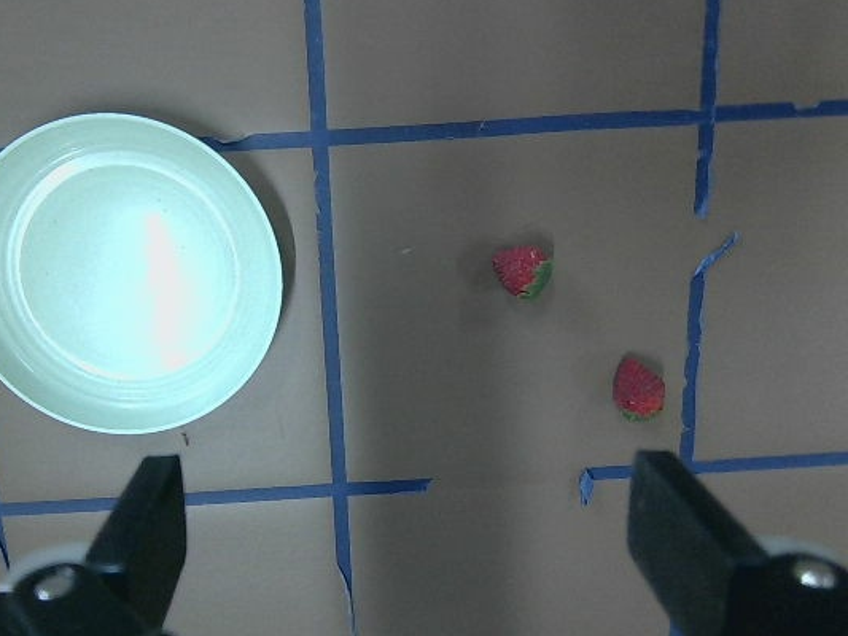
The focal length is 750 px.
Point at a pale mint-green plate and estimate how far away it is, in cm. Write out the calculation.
Location: (118, 271)
Endpoints: (116, 115), (116, 431)
Size in pixels = 431 - 115 = 316 px
Physical size ≈ 19.8 cm
Depth = focal length × physical size / size in pixels = 750 × 19.8 / 316 = 47.0 cm
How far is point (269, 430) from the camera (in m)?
0.498
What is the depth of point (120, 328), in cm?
47.5
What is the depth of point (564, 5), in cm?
44.0
